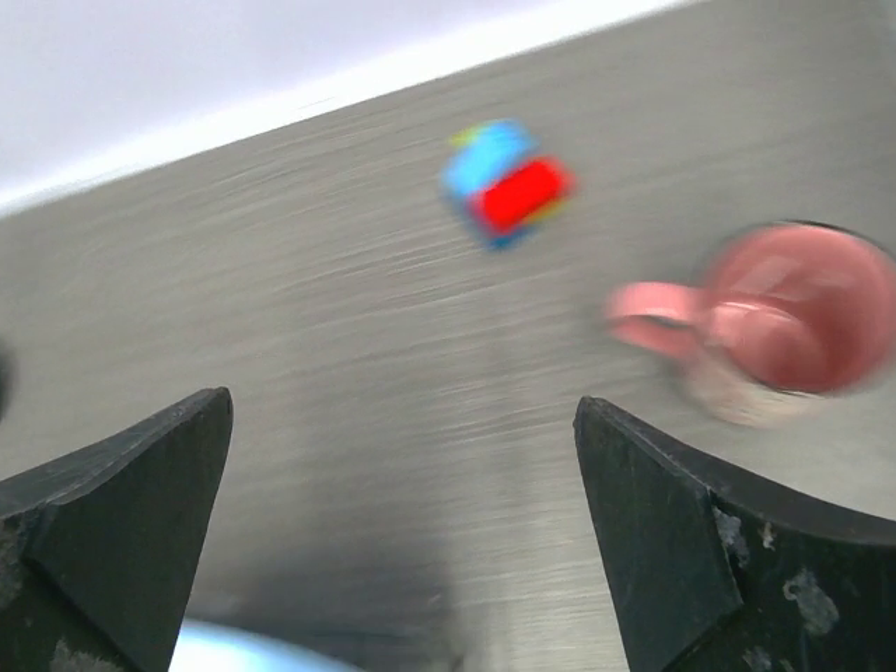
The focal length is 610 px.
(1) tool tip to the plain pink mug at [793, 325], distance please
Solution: Close to 23.5 centimeters.
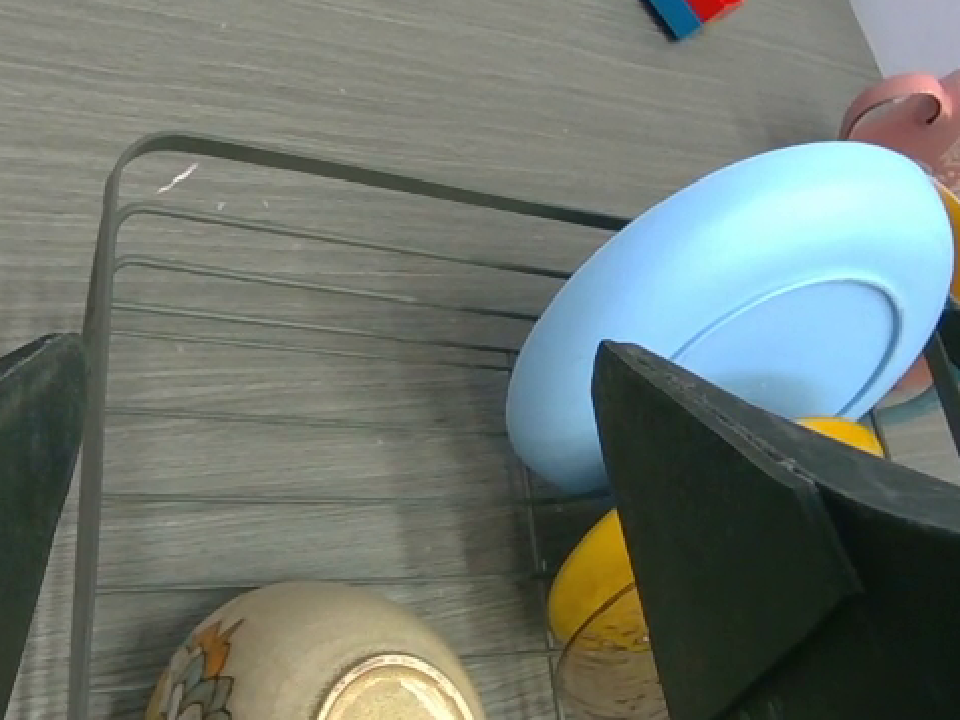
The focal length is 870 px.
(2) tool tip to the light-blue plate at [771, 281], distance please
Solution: Close to 21.8 centimeters.
